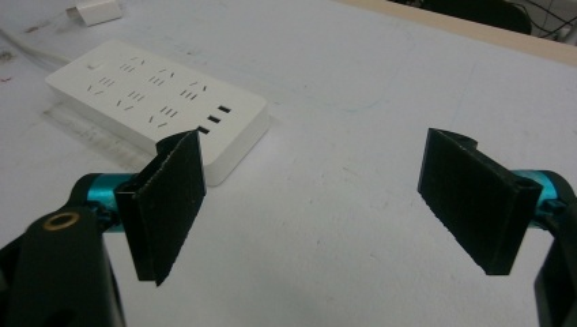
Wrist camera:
From the camera's viewpoint, the closer of the spot at pixel (19, 63) and the spot at pixel (509, 256) is the spot at pixel (509, 256).
Between the spot at pixel (199, 289) and the spot at pixel (120, 90), the nearer to the camera turns out to be the spot at pixel (199, 289).
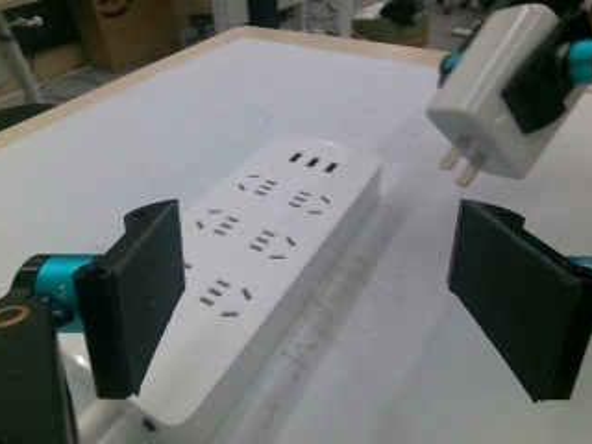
From the camera's viewpoint, the closer of the spot at pixel (541, 348) and the spot at pixel (385, 187) is the spot at pixel (541, 348).
Between the spot at pixel (226, 267) and the spot at pixel (478, 45), the nearer to the camera turns out to be the spot at pixel (478, 45).
